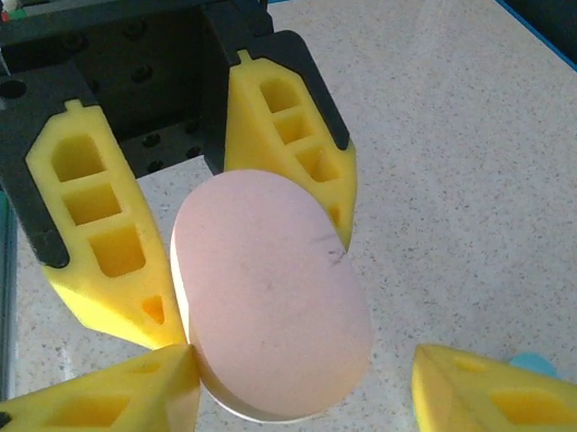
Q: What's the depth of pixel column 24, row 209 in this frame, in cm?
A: That's 9.2 centimetres.
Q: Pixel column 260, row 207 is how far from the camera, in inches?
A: Roughly 4.0 inches.
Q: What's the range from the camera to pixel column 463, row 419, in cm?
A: 6.6 centimetres.
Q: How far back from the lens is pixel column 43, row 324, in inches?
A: Its depth is about 14.7 inches.
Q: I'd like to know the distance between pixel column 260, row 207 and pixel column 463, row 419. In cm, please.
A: Roughly 5.9 centimetres.
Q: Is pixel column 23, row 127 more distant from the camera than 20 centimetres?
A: nope
